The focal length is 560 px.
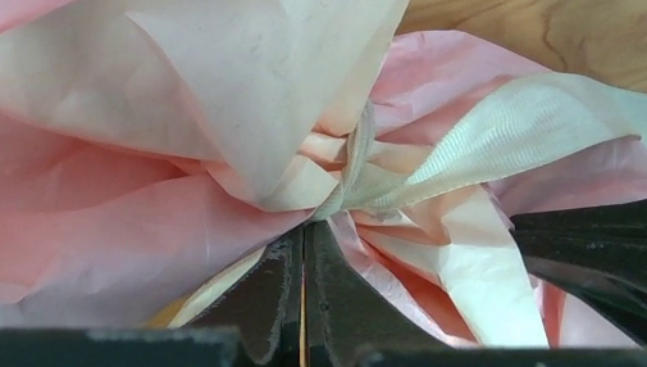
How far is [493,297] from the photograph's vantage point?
14.3 cm

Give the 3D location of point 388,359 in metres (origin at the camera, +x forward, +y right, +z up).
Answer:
(0.034, 0.004, -0.011)

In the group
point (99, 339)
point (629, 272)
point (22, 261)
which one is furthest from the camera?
point (629, 272)

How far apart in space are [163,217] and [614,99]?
0.566 ft

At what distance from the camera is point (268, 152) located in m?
0.111

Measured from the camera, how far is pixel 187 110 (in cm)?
10.5

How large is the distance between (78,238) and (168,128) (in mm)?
28

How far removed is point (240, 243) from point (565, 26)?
140 millimetres

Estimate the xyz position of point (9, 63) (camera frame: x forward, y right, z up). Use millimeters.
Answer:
(95, -56, 21)

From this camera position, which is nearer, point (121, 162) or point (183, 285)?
point (183, 285)

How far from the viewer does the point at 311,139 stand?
12.7cm

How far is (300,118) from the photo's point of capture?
0.112m

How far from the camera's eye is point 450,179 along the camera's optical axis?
0.461ft

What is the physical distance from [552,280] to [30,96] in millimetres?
146

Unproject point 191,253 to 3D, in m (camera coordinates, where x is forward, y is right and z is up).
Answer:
(0.113, -0.027, -0.014)

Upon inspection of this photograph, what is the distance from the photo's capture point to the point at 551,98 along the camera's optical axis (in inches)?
5.72

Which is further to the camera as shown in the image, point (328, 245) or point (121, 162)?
point (121, 162)

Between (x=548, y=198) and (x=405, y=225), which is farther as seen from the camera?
(x=548, y=198)

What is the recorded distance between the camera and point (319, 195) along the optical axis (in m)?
0.127

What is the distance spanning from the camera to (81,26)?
0.308ft

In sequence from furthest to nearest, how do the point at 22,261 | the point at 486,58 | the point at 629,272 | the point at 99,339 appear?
the point at 486,58 → the point at 629,272 → the point at 22,261 → the point at 99,339

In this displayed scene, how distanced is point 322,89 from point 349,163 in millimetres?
28
